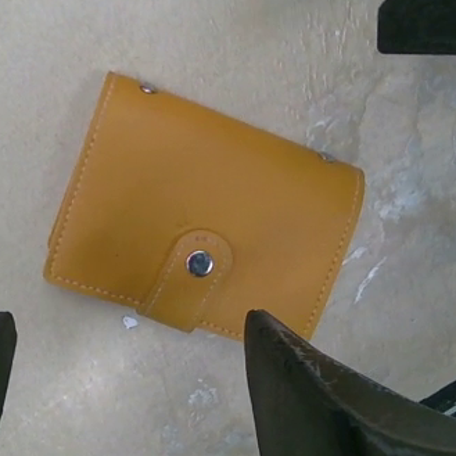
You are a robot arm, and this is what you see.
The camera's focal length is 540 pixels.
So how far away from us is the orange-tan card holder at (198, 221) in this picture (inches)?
That's 8 in.
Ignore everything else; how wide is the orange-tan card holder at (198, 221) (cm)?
I'd estimate 10 cm.
